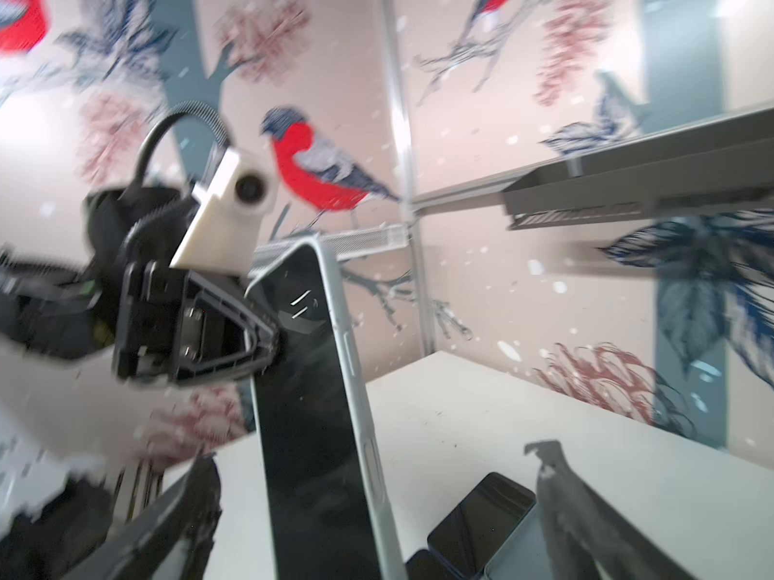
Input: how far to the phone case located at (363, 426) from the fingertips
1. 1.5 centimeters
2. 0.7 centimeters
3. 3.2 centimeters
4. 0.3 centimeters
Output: 3.
